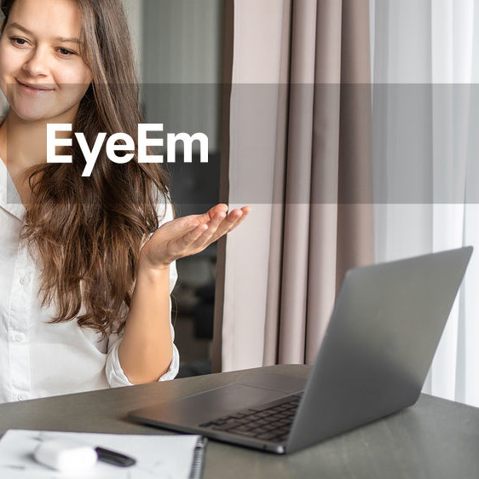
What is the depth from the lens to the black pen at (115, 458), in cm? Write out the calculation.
Edges: (95, 451), (135, 465)
Actual size across the line of sight ≈ 3.9 cm
Size in the image = √((135 - 95)² + (465 - 451)²) = 42 px
Focal length ≈ 1050 px
Depth = focal length · actual size / size in the image = 1050 · 3.9 / 42 = 97.5 cm
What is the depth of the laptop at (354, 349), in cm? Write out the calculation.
Edges: (182, 433), (471, 247)
Actual size across the line of sight ≈ 36.0 cm
Size in the image = √((471 - 182)² + (433 - 247)²) = 344 px
Depth = focal length · actual size / size in the image = 1050 · 36.0 / 344 = 109.9 cm
